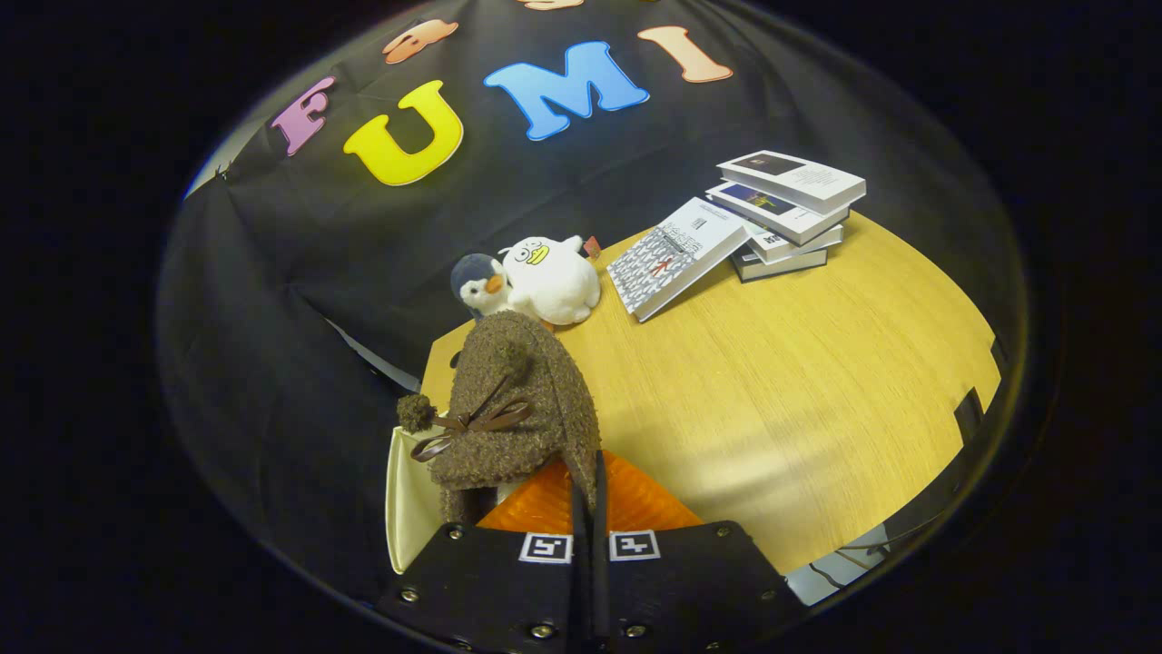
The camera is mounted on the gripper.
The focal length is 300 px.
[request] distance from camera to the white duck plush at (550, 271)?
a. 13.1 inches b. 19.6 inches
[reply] b
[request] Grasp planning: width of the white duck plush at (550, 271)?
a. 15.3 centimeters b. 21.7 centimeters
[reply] a
